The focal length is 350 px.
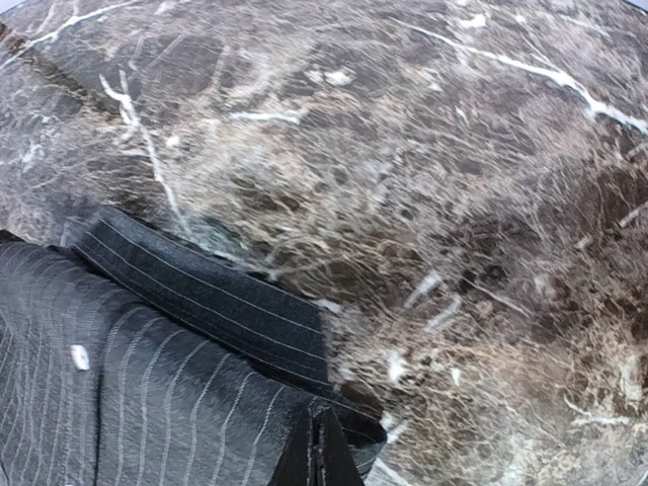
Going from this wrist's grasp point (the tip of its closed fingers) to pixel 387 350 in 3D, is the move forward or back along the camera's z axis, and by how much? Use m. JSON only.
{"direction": "forward", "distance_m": 0.068}

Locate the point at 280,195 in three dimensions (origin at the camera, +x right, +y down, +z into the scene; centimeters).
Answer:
(-1.8, -2.5, 18.2)

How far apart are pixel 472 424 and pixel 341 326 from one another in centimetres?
8.7

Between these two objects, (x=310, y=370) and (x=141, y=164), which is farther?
(x=141, y=164)

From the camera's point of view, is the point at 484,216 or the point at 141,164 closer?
the point at 484,216

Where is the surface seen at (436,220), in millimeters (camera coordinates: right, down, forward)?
(62, -12, 168)

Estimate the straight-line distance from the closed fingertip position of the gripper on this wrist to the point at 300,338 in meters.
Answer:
0.074

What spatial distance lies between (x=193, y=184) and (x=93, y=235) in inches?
3.13

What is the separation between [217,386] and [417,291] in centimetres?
10.5

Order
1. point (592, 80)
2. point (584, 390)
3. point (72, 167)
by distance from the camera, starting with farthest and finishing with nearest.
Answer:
point (72, 167) > point (592, 80) > point (584, 390)

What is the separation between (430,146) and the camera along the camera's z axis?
0.175 metres

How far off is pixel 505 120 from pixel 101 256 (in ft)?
0.846

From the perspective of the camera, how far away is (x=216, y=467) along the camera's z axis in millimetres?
137

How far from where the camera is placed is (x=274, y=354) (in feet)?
0.546

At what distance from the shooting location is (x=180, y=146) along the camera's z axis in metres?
0.197

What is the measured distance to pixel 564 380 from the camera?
0.471ft

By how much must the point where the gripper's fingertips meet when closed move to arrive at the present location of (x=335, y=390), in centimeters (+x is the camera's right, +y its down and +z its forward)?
(1.0, 2.1, 6.8)

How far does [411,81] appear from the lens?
0.183m

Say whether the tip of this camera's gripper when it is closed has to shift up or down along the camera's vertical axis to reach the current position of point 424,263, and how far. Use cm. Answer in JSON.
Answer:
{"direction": "up", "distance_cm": 4.2}

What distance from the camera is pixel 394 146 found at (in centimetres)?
17.8

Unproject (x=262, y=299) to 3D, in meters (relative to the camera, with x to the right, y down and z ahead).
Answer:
(-0.026, 0.028, 0.172)

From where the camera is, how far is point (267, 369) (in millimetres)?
166

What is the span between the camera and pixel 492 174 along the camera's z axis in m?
0.168

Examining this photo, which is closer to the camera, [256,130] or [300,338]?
[300,338]

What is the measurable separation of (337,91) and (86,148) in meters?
0.184

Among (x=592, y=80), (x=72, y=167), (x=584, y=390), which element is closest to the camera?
(x=584, y=390)

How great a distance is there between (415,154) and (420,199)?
0.084 ft
